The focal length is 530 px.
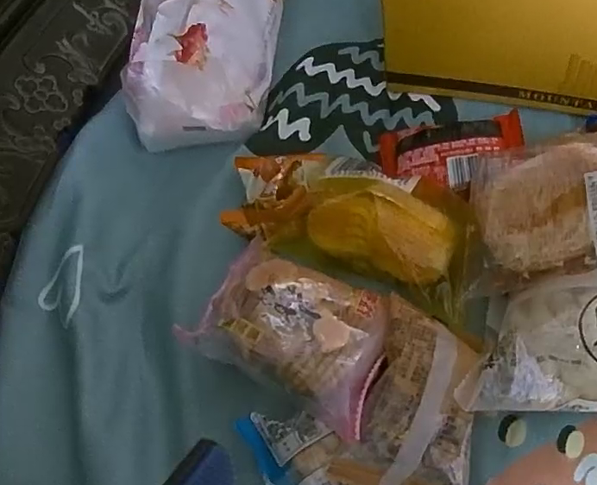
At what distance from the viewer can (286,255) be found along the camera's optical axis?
277 millimetres

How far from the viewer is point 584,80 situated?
0.932ft

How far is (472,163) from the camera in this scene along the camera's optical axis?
0.278m

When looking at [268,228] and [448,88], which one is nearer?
[268,228]

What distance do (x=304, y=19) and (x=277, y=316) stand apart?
0.270 meters

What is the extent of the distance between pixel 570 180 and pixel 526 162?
0.96 inches

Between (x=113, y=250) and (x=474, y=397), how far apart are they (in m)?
0.227

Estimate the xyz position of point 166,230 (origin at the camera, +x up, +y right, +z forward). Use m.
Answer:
(0.008, -0.082, 0.321)

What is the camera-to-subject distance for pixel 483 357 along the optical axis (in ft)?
0.695

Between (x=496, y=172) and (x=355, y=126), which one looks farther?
(x=355, y=126)

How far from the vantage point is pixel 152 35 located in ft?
1.012

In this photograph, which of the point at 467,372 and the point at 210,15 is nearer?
the point at 467,372

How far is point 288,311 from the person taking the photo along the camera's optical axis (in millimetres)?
239

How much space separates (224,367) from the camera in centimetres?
27.1

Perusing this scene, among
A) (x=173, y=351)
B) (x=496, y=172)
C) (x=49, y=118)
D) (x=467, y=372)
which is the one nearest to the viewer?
(x=467, y=372)

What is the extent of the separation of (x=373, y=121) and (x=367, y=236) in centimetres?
11.7

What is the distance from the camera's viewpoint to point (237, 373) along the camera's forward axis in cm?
26.8

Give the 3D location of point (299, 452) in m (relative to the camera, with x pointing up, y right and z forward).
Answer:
(-0.089, -0.002, 0.216)

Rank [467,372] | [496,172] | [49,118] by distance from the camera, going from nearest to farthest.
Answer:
[467,372] → [496,172] → [49,118]

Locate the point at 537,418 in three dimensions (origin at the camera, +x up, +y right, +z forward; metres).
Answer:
(-0.084, 0.111, 0.224)

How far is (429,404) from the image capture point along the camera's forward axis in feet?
0.666

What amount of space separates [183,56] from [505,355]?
26.7 centimetres

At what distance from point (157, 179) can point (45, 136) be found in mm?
83
